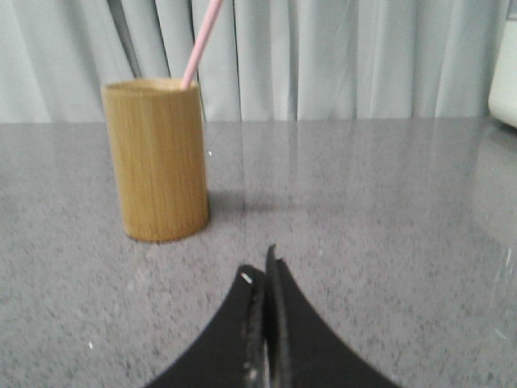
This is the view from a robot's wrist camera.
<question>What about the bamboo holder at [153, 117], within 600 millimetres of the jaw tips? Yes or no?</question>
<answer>Yes.</answer>
